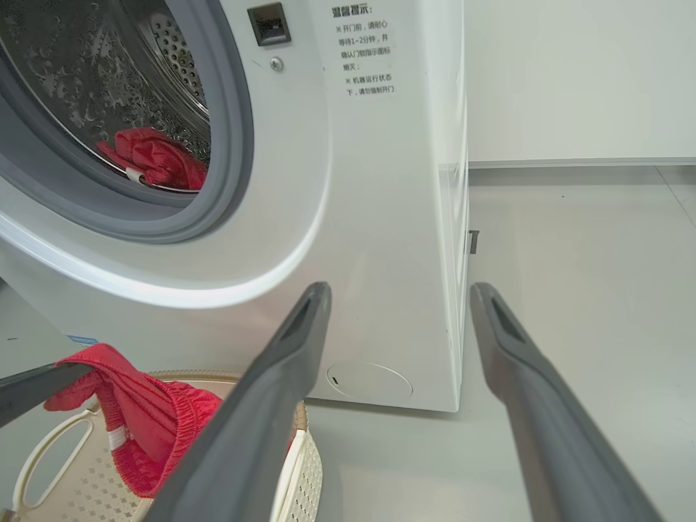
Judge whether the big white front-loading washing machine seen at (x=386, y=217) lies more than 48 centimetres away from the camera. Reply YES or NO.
NO
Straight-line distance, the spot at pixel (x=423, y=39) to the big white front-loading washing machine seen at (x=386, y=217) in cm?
~11.7 centimetres
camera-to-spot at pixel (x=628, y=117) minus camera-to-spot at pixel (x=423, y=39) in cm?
~48.5 centimetres
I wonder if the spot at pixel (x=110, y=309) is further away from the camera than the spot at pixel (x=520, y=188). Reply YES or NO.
NO
